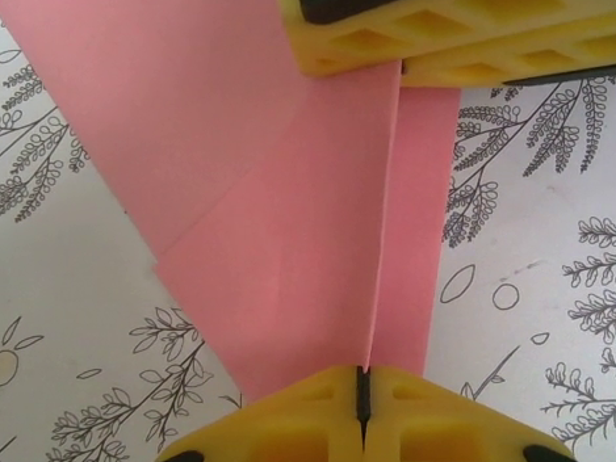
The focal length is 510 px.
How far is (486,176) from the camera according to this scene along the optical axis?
12.1 centimetres

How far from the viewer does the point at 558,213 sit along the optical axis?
11.7 cm

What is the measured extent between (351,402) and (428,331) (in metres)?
0.045

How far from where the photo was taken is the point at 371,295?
10.8 centimetres

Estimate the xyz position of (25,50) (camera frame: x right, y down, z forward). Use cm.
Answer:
(-7.7, -4.9, 14.3)

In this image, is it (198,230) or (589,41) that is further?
(198,230)

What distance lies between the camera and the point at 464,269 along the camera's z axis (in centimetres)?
11.8

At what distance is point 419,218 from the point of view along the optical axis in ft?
0.393

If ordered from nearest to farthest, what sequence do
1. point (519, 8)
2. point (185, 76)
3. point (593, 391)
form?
point (519, 8) → point (593, 391) → point (185, 76)

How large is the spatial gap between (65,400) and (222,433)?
0.071 m

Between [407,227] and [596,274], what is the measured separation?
4.5 cm

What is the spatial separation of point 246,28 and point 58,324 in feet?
0.282

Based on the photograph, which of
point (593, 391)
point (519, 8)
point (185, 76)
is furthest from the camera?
point (185, 76)

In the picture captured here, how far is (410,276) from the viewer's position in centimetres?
11.8

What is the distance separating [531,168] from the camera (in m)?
0.120

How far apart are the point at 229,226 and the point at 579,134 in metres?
0.089

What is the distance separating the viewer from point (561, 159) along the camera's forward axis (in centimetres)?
11.9

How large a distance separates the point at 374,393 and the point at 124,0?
12.2 cm

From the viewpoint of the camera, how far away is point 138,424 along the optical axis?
122 mm

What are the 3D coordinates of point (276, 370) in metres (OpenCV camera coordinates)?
(-0.007, 0.031, 0.118)

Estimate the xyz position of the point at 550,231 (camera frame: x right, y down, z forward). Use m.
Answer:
(0.058, 0.000, 0.117)

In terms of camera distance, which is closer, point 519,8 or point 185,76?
point 519,8

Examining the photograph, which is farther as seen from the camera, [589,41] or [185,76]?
[185,76]
